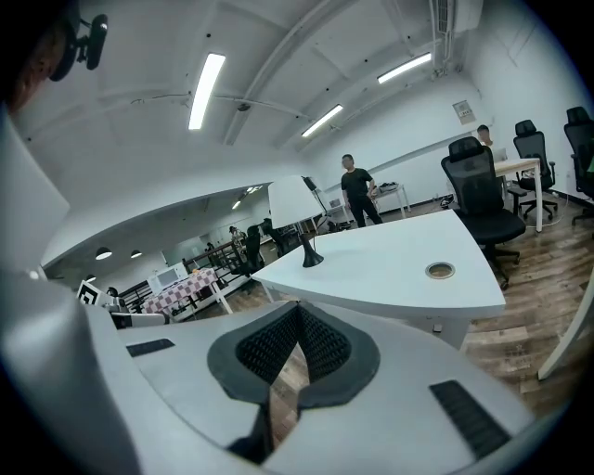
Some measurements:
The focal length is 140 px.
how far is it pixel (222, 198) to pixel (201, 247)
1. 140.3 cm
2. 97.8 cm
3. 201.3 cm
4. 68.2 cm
3.
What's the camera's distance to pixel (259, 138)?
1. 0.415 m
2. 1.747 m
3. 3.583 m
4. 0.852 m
3.
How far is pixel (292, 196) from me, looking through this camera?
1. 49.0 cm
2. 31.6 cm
1.
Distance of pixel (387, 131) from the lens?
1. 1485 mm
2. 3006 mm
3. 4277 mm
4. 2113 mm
2.
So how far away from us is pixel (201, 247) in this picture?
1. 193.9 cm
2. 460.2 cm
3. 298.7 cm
2.
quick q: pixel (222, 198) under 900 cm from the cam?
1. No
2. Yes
2.
